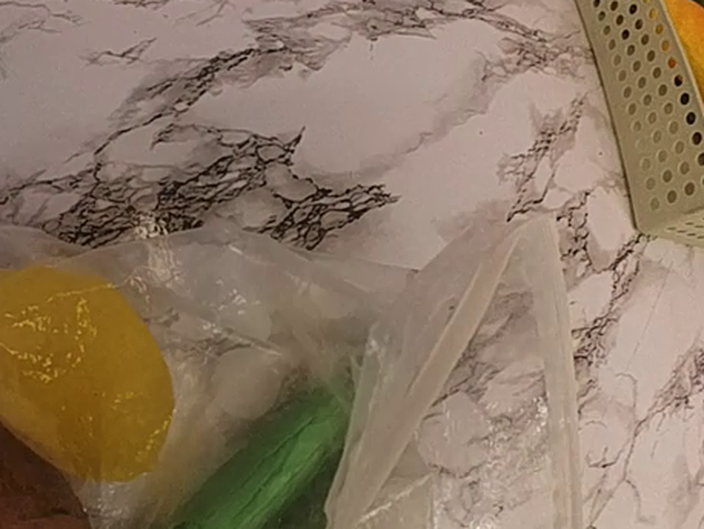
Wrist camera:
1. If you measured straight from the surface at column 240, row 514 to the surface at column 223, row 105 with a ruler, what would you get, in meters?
Around 0.182 meters, point to point.
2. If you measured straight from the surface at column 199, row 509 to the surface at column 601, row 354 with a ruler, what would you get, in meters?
Around 0.248 meters, point to point.
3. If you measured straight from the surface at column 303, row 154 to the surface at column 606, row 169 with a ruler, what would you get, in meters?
Around 0.224 meters, point to point.
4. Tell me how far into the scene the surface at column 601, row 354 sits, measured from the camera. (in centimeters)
It's roughly 29.4 centimeters from the lens.
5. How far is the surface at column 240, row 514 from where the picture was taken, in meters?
It's 0.165 meters away.
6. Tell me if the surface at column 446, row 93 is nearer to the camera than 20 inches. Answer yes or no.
Yes
